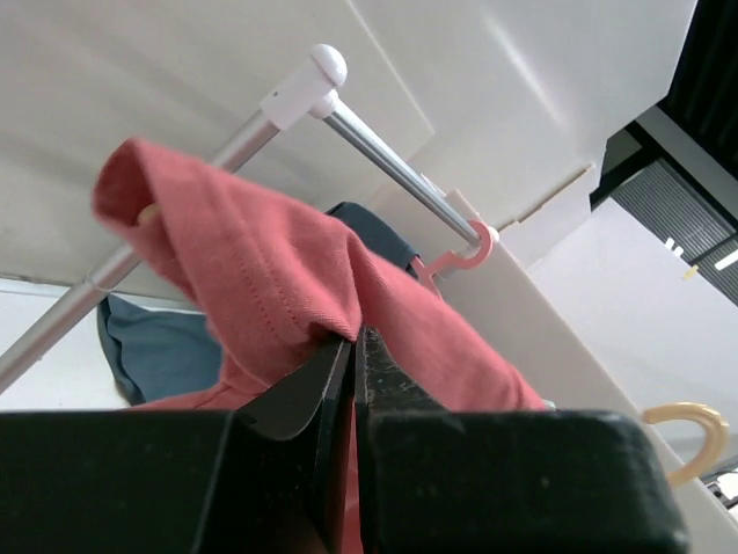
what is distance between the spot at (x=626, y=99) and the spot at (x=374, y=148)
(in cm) 119.8 cm.
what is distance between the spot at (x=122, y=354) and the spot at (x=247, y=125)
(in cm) 47.5 cm.
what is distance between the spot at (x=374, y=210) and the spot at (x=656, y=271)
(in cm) 149.2 cm.
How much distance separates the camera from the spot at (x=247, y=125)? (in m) 0.318 m.
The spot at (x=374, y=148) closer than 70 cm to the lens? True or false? True.
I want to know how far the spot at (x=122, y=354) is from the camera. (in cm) 64.4 cm.
